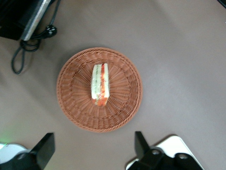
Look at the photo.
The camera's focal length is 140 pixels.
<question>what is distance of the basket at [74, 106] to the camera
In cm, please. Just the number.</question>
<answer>51.4</answer>
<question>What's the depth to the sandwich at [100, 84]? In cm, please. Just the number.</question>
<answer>41.4</answer>
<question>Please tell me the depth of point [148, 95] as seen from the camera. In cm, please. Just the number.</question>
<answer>51.9</answer>
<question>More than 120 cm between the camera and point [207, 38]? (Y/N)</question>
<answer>N.</answer>
